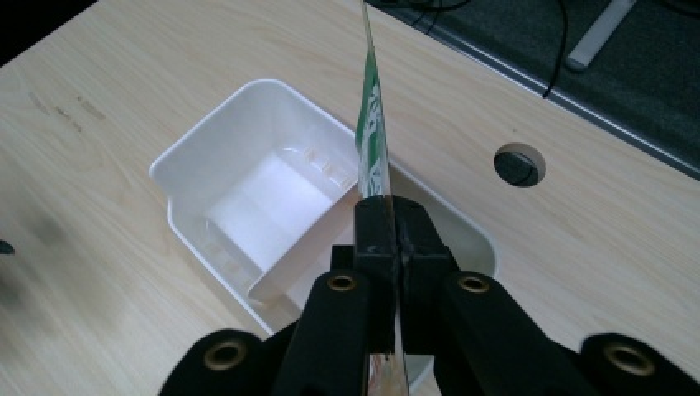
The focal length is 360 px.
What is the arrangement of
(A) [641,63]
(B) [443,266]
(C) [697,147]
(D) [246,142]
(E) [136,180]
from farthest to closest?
(A) [641,63] > (C) [697,147] > (E) [136,180] > (D) [246,142] > (B) [443,266]

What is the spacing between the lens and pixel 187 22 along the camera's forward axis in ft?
1.462

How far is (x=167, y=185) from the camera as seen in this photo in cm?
28.1

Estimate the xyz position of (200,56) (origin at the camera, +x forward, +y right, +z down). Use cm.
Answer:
(42.3, -17.6, -16.7)

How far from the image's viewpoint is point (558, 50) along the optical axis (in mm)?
1235

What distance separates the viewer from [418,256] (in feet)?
0.248

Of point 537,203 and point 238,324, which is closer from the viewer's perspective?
point 238,324

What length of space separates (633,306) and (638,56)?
131.4cm

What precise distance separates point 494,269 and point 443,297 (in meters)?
0.173

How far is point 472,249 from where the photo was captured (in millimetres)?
249

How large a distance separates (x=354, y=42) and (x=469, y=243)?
0.284 meters

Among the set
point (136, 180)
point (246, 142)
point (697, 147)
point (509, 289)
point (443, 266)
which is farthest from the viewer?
point (697, 147)

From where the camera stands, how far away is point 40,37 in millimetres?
490

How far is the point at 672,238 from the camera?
1.025 ft

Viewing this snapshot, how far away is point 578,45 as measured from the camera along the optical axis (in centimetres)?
118.1

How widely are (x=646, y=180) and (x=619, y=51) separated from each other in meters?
1.204

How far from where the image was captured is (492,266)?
0.226 metres

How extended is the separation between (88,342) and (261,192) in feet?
0.642

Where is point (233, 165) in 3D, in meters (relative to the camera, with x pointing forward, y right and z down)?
(0.332, -0.107, -0.030)

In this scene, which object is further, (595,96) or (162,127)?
(595,96)

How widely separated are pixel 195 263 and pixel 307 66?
24.3 centimetres

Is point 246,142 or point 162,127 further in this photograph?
point 162,127

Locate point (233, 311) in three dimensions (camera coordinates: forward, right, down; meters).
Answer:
(0.310, -0.100, 0.098)
